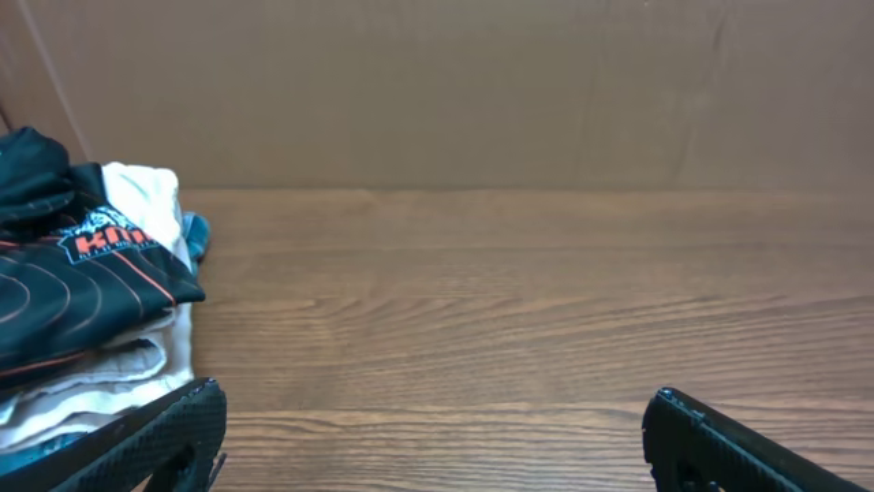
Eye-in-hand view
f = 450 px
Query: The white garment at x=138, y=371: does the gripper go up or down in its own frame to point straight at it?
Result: Go down.
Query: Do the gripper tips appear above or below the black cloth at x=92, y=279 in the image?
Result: In the image, the gripper tips are below the black cloth at x=92, y=279.
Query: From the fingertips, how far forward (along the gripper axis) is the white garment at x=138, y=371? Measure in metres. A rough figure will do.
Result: 0.13 metres from the fingertips.
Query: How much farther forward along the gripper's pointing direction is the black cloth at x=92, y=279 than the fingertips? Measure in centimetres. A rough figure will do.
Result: About 14 centimetres along the axis.
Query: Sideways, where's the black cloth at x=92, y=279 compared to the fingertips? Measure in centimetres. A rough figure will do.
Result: Roughly 19 centimetres left.
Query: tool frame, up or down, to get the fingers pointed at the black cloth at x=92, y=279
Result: It's down in the gripper's frame.
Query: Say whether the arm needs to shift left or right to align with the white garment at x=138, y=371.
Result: Pretty sure it's left.
